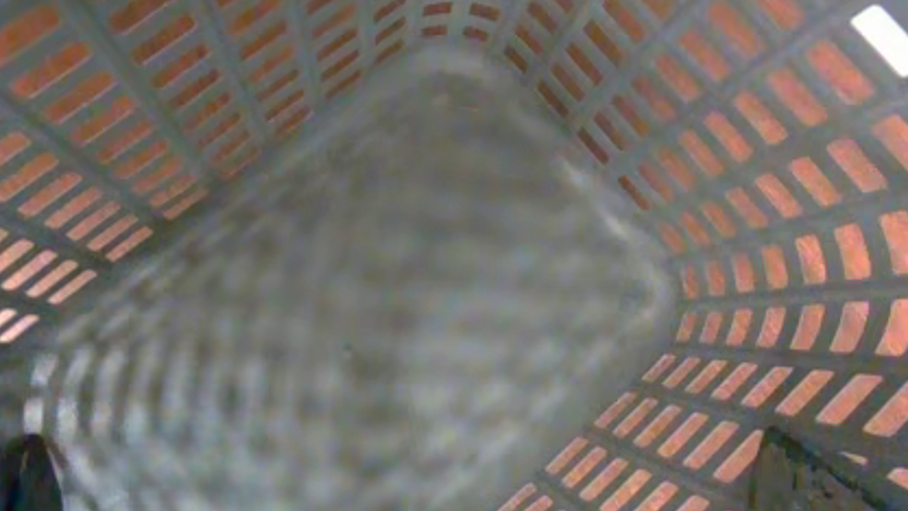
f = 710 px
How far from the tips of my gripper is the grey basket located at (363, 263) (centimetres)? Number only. 31.6
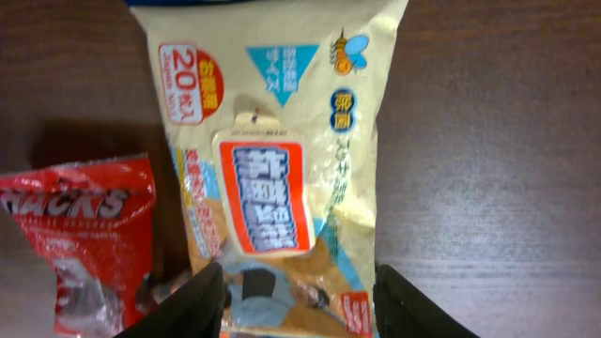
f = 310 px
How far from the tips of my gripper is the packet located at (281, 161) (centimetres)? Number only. 6.4
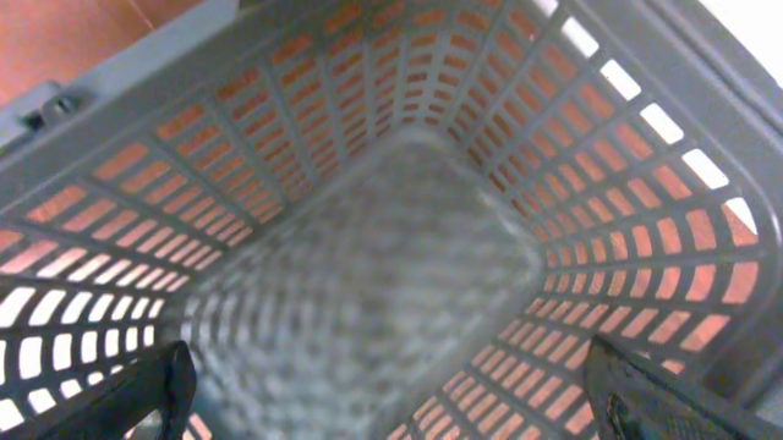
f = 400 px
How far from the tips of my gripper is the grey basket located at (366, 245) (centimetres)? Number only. 32.0
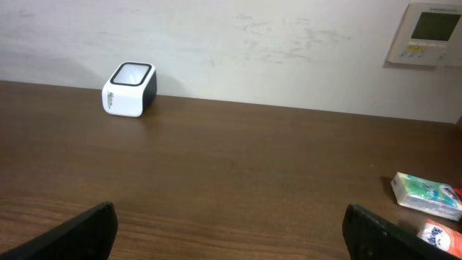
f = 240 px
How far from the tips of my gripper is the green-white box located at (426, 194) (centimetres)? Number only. 36.1
